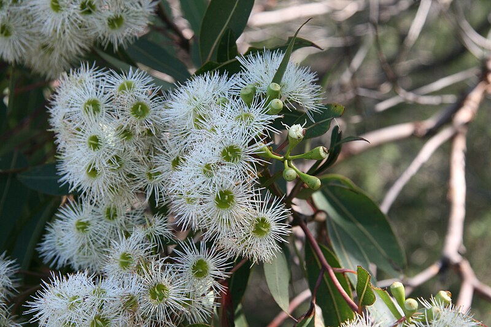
Prompt: How far does the camera sit from the white flower at pixel x=289, y=82? Roughly is fine.
Response: approx. 327 millimeters

Prompt: How far does the camera sit from the twig at pixel x=328, y=266? Roughly is fine.
Response: approx. 345 millimeters

Prompt: How far does the camera sit from the green leaf at pixel x=236, y=65? Roughly is fine.
Response: approx. 349 millimeters

Prompt: How far does the camera sit from the surface at x=129, y=272? Roughly is fine.
Response: approx. 313 millimeters

